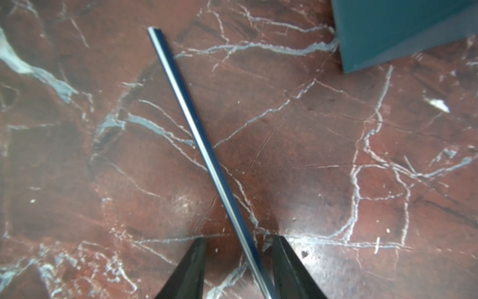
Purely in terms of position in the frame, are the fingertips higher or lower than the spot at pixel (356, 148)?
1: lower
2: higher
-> 1
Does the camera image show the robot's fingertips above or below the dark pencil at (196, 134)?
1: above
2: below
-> 2
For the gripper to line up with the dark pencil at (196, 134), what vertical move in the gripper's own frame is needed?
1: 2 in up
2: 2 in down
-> 1
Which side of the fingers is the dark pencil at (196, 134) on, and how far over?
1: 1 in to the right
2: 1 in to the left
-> 2
